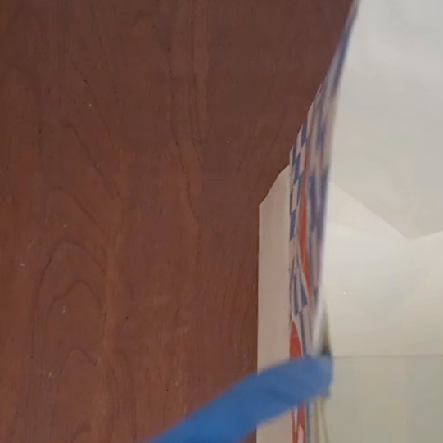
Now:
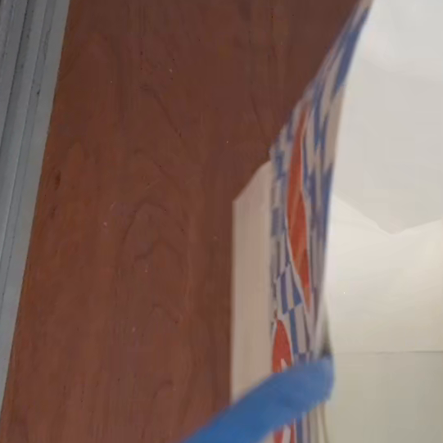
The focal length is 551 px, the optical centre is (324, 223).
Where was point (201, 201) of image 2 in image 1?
[122, 237]
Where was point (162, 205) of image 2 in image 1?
[81, 242]
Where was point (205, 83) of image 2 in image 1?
[127, 117]
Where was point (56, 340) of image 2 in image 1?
out of view
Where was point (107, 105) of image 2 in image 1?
[27, 142]
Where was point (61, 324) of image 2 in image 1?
out of view
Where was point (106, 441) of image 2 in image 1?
out of view
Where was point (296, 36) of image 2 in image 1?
[218, 65]
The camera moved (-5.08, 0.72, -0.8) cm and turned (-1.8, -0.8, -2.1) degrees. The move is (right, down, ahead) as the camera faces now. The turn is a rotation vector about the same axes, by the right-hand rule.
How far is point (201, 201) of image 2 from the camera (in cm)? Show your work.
Same point in image 1: (122, 237)
Lens distortion: small
With the camera's turn undone = (122, 237) rotated by (1.8, 0.8, 2.1) degrees = (131, 212)
Disparity in x = 131 − 201 = -70 px
Pixels from centre = 131 − 324 = -193 px
Depth = (focal length × move right − pixels from centre × move ahead) ÷ disparity = (551 × (-5.08) − (-193) × (-0.8)) ÷ (-70) = (-2799.08 − 154.4) ÷ (-70) = -2953.48 ÷ (-70) = 42.2 cm
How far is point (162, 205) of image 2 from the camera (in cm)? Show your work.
Same point in image 1: (81, 242)
Lens distortion: small
With the camera's turn undone = (81, 242) rotated by (1.8, 0.8, 2.1) degrees = (90, 216)
Disparity in x = 90 − 162 = -72 px
Pixels from centre = 90 − 324 = -234 px
Depth = (focal length × move right − pixels from centre × move ahead) ÷ disparity = (551 × (-5.08) − (-234) × (-0.8)) ÷ (-72) = (-2799.08 − 187.2) ÷ (-72) = -2986.28 ÷ (-72) = 41.5 cm
